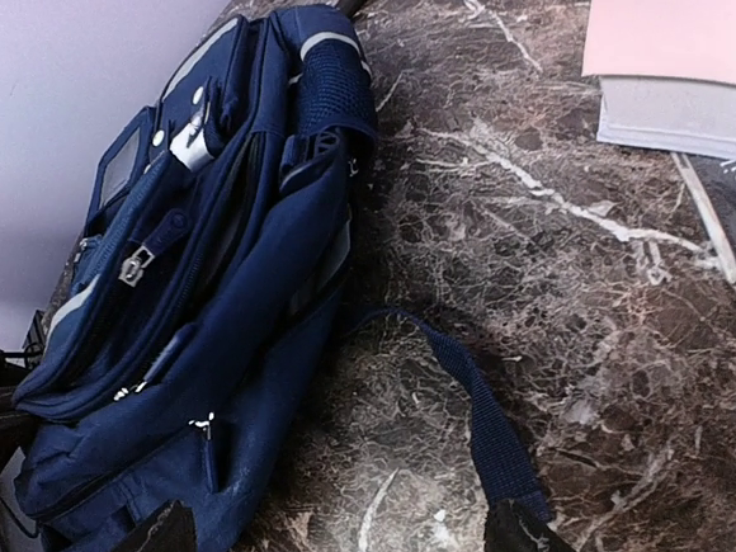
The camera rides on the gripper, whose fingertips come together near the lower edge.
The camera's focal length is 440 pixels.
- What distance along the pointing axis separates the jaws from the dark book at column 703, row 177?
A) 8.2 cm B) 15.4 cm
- A)
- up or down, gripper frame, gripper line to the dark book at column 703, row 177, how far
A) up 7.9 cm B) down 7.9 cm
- A)
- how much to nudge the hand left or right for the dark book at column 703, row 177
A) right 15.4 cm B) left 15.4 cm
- A)
